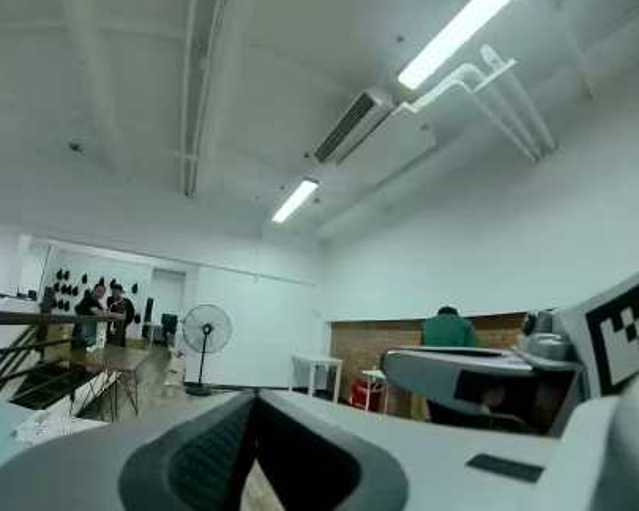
Q: What's the camera depth reading for the surface at [352, 399]?
A: Roughly 3.27 m
Q: From where the camera stands, is the surface at [302, 355] or the surface at [295, 261] closer?
A: The surface at [302, 355]
Q: Depth estimate for the surface at [265, 100], please.
A: Roughly 2.33 m
Q: I need the actual distance from the surface at [302, 355] to the surface at [363, 122], not the on-screen one.
A: Roughly 3.61 m
Q: In three-dimensional space, how far apart are the surface at [295, 261] and the surface at [352, 399]?
A: Roughly 2.64 m
Q: Camera-to-surface at [267, 368] range?
A: Roughly 3.94 m
